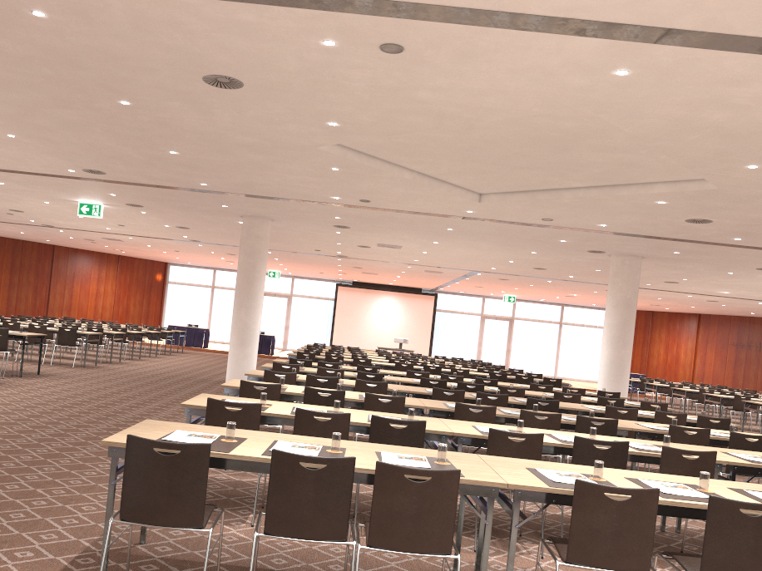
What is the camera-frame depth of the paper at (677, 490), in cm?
445.7
